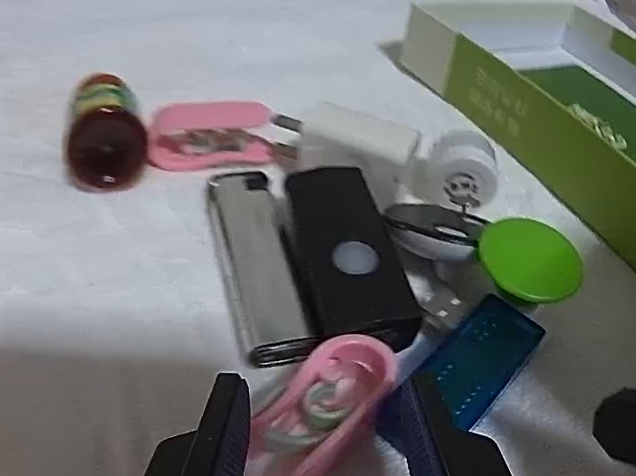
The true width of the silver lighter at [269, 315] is 2.0 cm.
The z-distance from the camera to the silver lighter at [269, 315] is 15.5 cm.
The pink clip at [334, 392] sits 13.5 cm from the camera.
